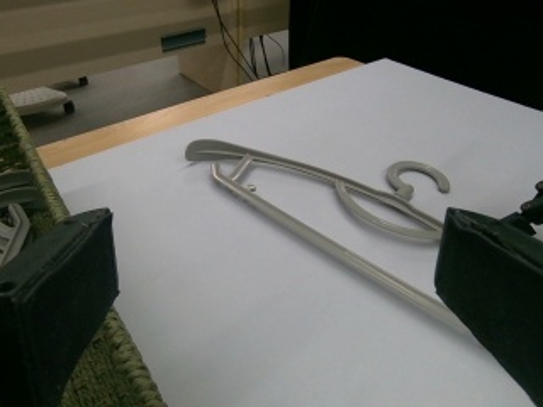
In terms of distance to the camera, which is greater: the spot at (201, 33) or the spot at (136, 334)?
The spot at (201, 33)
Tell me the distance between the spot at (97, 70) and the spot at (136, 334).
Approx. 138.3 cm
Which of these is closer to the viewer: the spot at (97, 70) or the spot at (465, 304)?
The spot at (465, 304)
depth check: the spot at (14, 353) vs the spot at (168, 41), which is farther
The spot at (168, 41)
